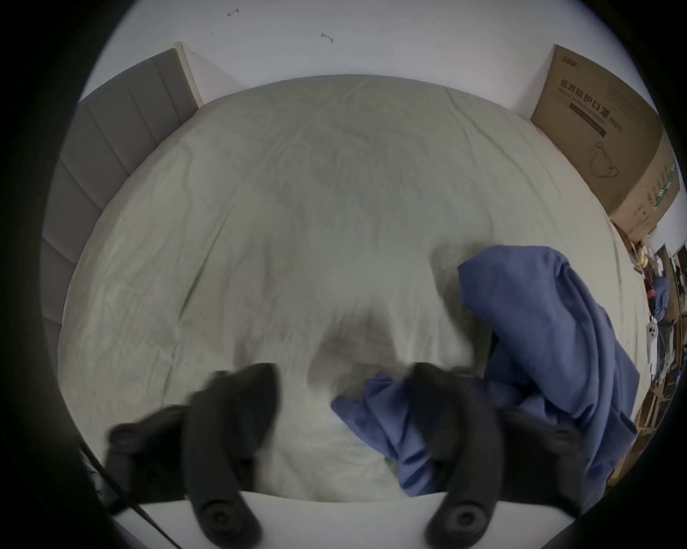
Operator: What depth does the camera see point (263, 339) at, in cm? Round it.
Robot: 14 cm.
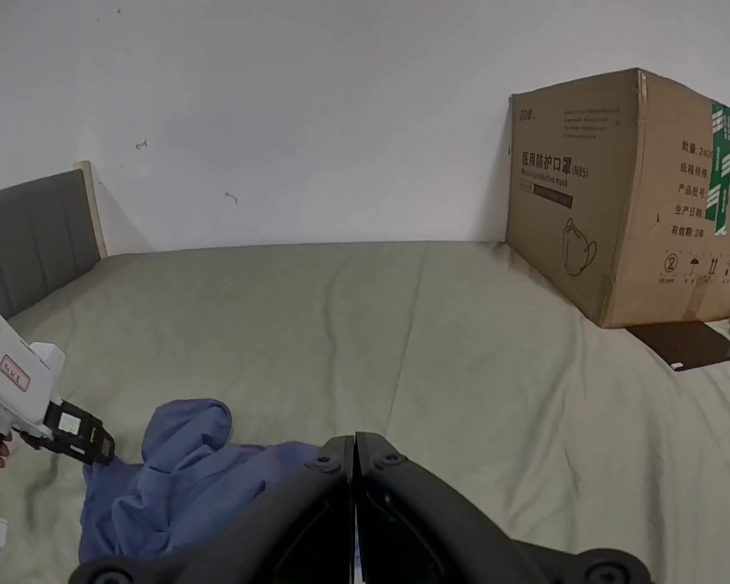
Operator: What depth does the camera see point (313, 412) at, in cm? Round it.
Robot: 43 cm.
